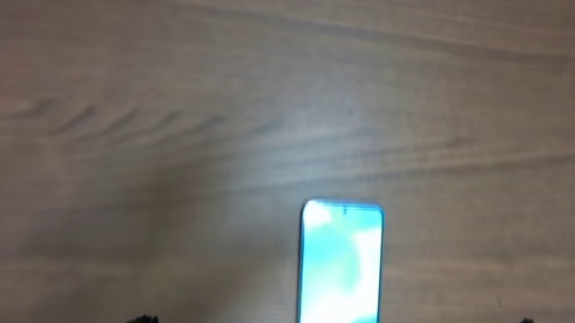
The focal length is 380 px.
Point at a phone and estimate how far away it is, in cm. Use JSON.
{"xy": [342, 224], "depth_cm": 34.2}
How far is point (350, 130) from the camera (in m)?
0.35
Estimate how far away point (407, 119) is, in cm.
36.3
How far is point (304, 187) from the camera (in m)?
0.34
